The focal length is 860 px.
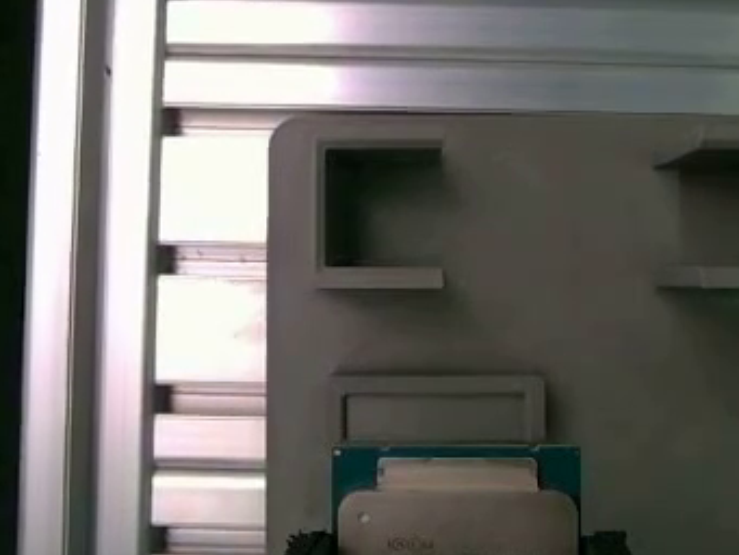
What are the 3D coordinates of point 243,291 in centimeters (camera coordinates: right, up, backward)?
(-3.6, -0.4, -24.8)

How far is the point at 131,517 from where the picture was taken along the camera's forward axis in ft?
0.82

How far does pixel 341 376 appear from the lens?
231 millimetres

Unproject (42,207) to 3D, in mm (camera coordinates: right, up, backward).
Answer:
(-93, 20, -248)

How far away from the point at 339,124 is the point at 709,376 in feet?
0.41

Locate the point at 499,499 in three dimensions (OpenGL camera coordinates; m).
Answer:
(0.023, -0.039, -0.154)

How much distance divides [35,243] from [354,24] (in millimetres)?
111

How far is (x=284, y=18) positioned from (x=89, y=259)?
0.294 feet

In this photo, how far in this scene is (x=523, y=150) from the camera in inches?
9.38

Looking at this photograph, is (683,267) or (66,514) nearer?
(683,267)

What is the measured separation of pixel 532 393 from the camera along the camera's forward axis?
22.7 cm

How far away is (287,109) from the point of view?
24.8 cm

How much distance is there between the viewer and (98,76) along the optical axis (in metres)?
0.25

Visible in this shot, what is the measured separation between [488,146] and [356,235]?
0.04 m

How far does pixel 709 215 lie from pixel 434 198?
77 millimetres

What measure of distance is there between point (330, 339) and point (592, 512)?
0.286 ft

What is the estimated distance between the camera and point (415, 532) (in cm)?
15.4

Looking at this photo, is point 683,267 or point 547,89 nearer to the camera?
point 683,267

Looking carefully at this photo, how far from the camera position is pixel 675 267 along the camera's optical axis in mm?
225

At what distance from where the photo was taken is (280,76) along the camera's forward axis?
248 millimetres
